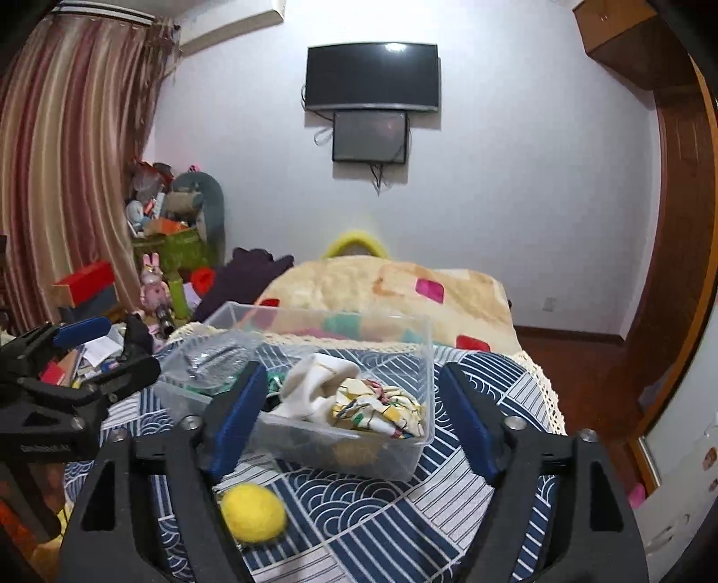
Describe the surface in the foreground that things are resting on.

It is covered with a navy blue and white patterned cloth with a cream lacy edge.

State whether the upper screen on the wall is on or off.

The upper screen is dark and appears to be off.

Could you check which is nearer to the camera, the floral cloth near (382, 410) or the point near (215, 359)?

the floral cloth

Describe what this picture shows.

A black and blue gripper reaches toward a clear plastic bin holding cloths and a clear plastic bag, with a yellow ball in front of it, in a room with a blanket-covered bed, striped curtains and two screens on the wall.

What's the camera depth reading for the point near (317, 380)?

approx. 20.0 cm

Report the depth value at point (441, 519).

approx. 15.7 cm

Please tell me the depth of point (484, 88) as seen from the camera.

approx. 108.0 cm

